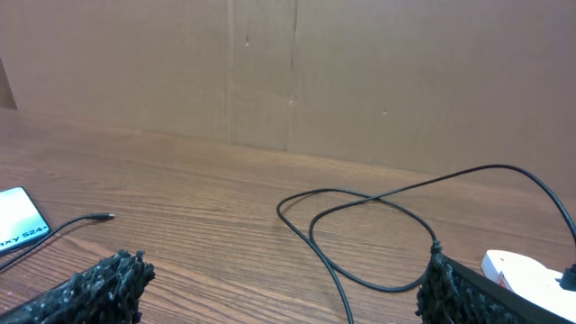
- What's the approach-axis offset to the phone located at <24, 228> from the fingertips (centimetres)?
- Approx. 22.5 cm.
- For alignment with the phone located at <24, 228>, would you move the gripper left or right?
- Left.
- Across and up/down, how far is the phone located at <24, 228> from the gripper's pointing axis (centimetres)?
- Left by 33.3 cm / down by 16.0 cm.
